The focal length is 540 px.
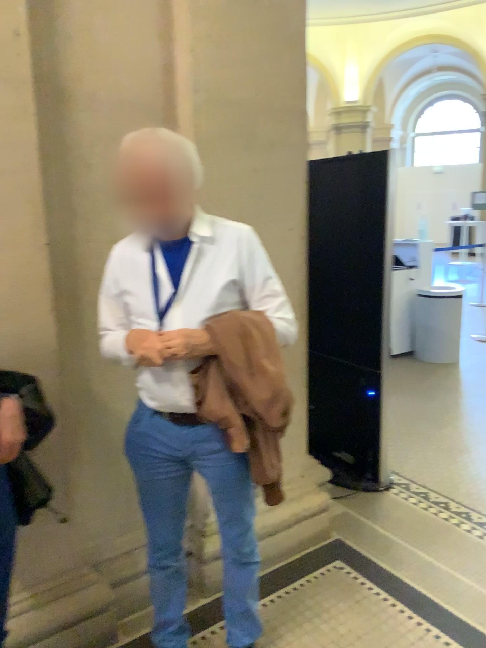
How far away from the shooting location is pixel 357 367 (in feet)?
9.92

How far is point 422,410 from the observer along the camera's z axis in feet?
13.6

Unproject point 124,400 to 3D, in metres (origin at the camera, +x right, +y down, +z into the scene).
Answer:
(-0.47, 0.30, 2.09)

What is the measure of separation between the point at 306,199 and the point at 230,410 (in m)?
1.37

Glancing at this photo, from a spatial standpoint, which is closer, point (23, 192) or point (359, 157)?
point (23, 192)

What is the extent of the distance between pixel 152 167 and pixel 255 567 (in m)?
1.49

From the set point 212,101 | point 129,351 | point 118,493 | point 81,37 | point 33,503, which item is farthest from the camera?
point 118,493

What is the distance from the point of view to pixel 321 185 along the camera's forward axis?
3.01 meters

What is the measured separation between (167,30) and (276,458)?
5.02ft

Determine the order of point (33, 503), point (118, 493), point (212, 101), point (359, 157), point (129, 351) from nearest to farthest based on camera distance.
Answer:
point (129, 351) → point (33, 503) → point (212, 101) → point (118, 493) → point (359, 157)

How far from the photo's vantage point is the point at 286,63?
2.15 m

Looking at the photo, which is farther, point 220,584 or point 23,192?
point 220,584

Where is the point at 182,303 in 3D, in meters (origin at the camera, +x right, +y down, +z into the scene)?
(-0.17, -0.05, 1.50)

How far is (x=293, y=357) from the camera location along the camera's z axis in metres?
2.35

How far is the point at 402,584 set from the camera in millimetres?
2232

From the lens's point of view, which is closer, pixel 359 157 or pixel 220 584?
pixel 220 584

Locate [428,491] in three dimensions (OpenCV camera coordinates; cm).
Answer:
(101, 93, 295)

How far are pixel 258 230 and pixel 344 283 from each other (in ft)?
3.25

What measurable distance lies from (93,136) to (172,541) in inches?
54.1

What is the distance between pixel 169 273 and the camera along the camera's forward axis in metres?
1.51

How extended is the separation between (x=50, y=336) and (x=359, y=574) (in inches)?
64.0

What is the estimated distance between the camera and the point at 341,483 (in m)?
3.04

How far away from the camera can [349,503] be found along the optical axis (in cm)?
286
